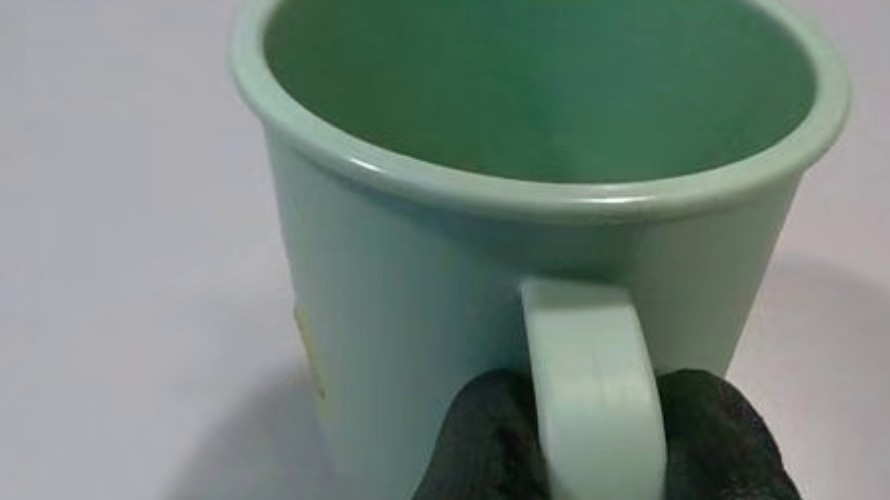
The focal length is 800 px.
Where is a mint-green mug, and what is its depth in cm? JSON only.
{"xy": [544, 140], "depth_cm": 16.0}
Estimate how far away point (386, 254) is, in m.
0.090
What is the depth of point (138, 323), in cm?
19.6
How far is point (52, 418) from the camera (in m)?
0.178
